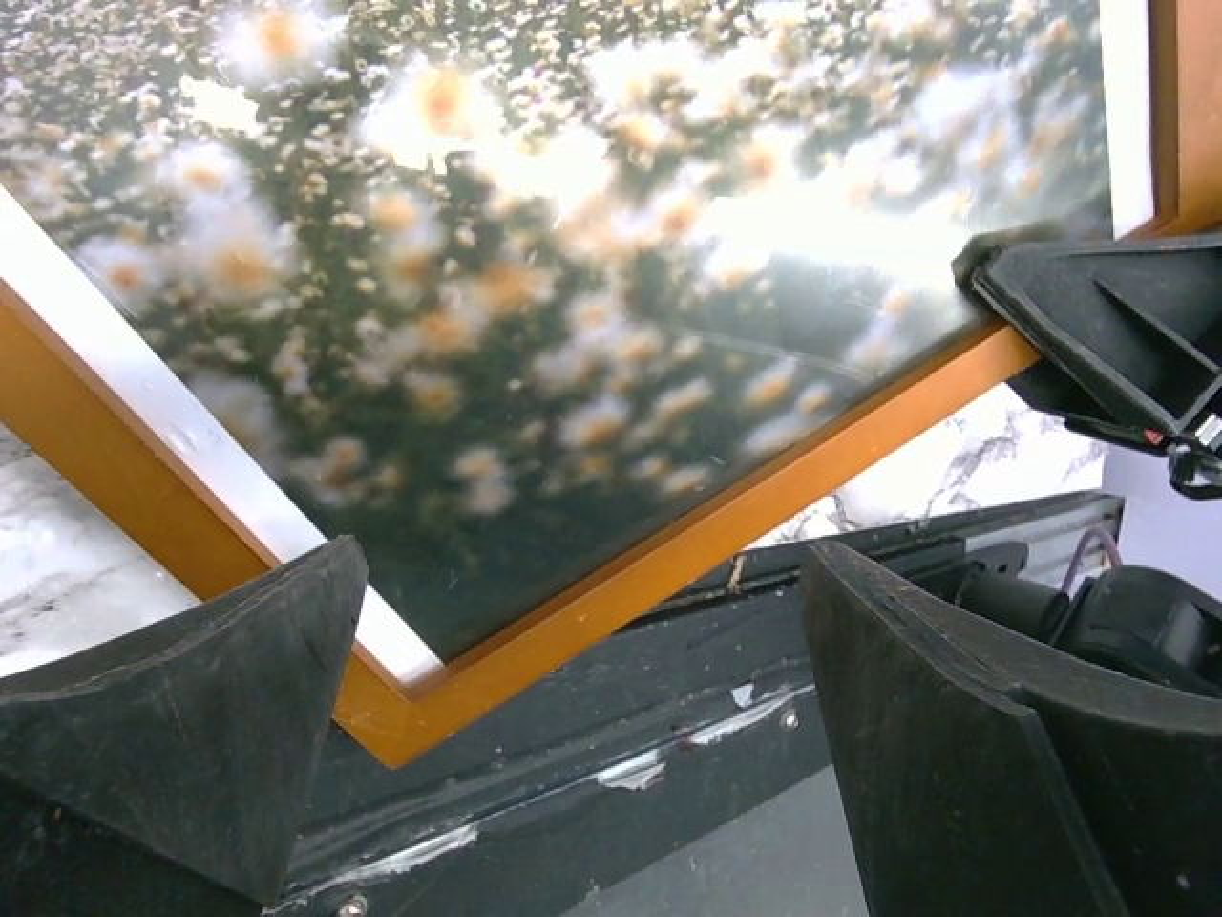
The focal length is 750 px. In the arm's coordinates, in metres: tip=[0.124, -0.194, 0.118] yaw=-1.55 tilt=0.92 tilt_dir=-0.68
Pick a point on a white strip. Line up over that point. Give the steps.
White strip: pixel (35, 268)
Going straight down, the gripper lands at: (417, 490)
Offset right in the picture: about -0.076 m
Offset up in the picture: about 0.059 m
Picture right, in the arm's axes = (cos(yaw), sin(yaw)) = (cos(-1.55), sin(-1.55)) = (0.021, -1.000)
Picture up, in the arm's axes = (-sin(yaw), cos(yaw)) = (1.000, 0.021)
Move = offset right * picture right + offset up * picture up = -0.076 * (0.021, -1.000) + 0.059 * (1.000, 0.021) = (0.057, 0.077) m
Goal = tip + move = (0.124, -0.194) + (0.057, 0.077) = (0.181, -0.117) m
Length of the move = sqrt(0.057^2 + 0.077^2) = 0.096 m
Lined up before the move (within 0.02 m)? 0.096 >= 0.02, so no
